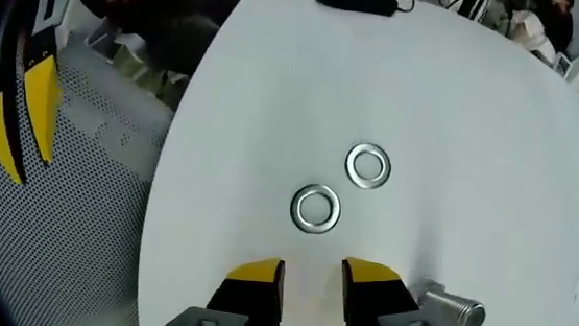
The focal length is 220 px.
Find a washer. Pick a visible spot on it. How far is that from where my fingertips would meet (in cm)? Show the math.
Where the fingertips would meet: pixel (323, 252), depth: about 12.8 cm
Washer: pixel (305, 226), depth: about 15.5 cm
Forward = object depth - fingertip depth = 15.5 - 12.8 = 2.7 cm
Right of the fingertips: about -1.2 cm
Down from the fingertips: about -0.9 cm
Distance = sqrt(forward^2 + right^2 + down^2) = sqrt(2.7^2 + (-1.2)^2 + (-0.9)^2) = 3.1 cm
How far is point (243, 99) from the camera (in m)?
0.195
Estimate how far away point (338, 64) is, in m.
0.207
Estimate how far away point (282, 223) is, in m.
0.156
